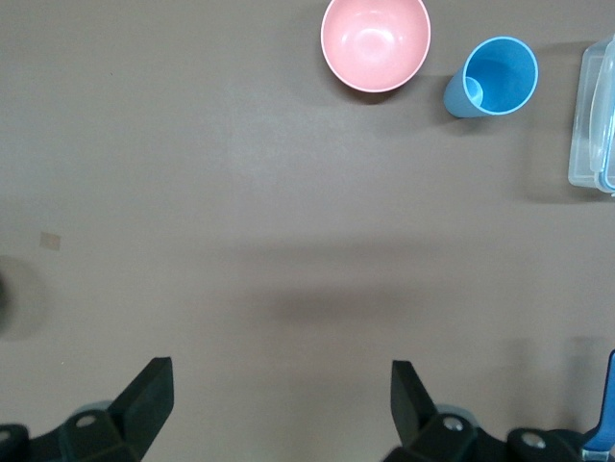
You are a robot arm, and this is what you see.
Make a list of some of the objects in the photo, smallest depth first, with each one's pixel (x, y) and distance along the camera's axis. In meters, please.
blue cup: [500, 75]; 0.466 m
clear plastic container: [591, 165]; 0.467 m
pink bowl: [371, 45]; 0.498 m

